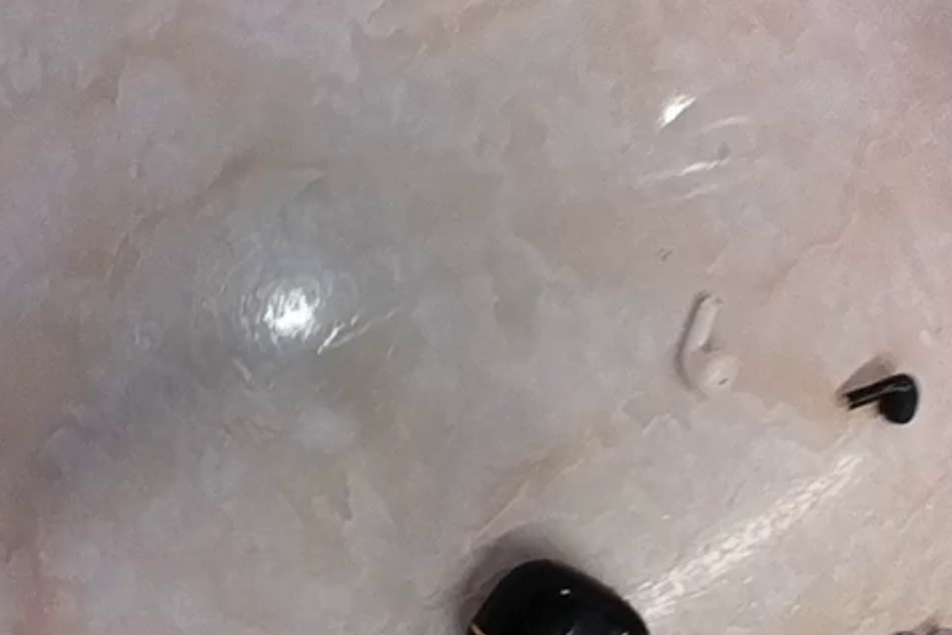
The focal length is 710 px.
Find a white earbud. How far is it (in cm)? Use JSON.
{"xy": [711, 368], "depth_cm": 20.4}
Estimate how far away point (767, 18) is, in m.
0.209
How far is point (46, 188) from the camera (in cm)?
18.5
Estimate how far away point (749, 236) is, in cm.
20.6
